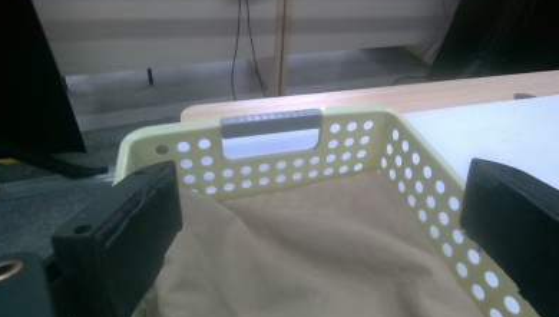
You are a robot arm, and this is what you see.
If you measured straight from the surface at column 255, row 36 to the surface at column 111, row 221 with a ruler, what would you get?
Answer: approx. 1409 millimeters
is the surface at column 136, row 79 further away than 2000 millimeters from cam
Answer: no
Am I right that the surface at column 377, row 283 is closer to the camera than the surface at column 255, row 36, or not?
Answer: yes
how far away is the surface at column 136, row 79 from the surface at column 377, row 283
Answer: approx. 1719 millimeters
Please determine whether the surface at column 111, row 221 is closer to the camera than the surface at column 215, row 187.
Answer: yes
How far away does the surface at column 106, row 20 sit from the point where this was shot?
Answer: approx. 1137 millimeters
